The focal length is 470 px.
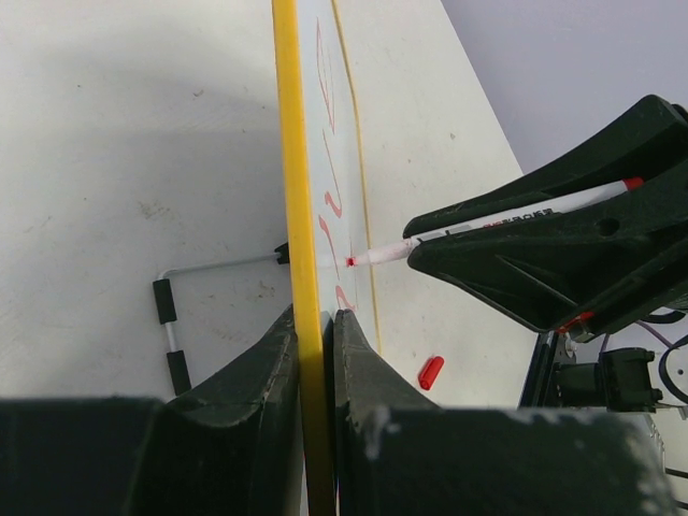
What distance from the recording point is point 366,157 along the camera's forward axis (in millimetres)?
476

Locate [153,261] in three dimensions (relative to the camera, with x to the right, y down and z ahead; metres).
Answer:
(-0.118, 0.002, 0.287)

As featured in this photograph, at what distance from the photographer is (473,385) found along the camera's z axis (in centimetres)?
52.9

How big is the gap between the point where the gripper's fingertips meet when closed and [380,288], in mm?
299

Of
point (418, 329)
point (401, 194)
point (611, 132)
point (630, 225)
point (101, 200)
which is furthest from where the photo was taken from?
point (401, 194)

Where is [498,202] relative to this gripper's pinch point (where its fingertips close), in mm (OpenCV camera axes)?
(76, -44, 60)

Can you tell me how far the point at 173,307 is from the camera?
0.943ft

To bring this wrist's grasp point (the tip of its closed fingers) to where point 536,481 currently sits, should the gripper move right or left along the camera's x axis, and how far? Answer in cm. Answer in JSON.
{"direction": "right", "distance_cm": 2.0}

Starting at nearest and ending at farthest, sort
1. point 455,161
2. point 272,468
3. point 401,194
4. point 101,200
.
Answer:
point 272,468, point 101,200, point 401,194, point 455,161

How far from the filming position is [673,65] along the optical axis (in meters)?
0.66

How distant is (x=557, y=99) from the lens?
0.75 meters

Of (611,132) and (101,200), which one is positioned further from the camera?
(101,200)

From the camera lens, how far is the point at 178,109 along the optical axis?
326 millimetres

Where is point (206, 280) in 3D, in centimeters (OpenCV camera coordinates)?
(-9.2, 1.5, 31.1)

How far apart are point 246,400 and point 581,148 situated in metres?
0.19

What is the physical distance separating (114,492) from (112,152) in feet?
0.97

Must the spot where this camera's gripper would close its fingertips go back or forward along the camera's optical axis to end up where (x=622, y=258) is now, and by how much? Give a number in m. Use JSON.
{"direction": "forward", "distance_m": 0.046}

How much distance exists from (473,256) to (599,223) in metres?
0.05

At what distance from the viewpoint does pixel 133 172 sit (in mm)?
290

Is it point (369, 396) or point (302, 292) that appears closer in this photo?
point (369, 396)

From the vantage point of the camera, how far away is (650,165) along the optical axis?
0.20 metres

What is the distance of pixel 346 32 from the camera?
1.651ft

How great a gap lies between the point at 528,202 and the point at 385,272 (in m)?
0.26

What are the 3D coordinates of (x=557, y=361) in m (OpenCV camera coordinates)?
(0.317, 0.154, 0.690)

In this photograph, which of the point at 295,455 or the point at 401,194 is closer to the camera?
the point at 295,455

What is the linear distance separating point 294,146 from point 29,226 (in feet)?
0.64

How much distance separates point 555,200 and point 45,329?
25.6 centimetres
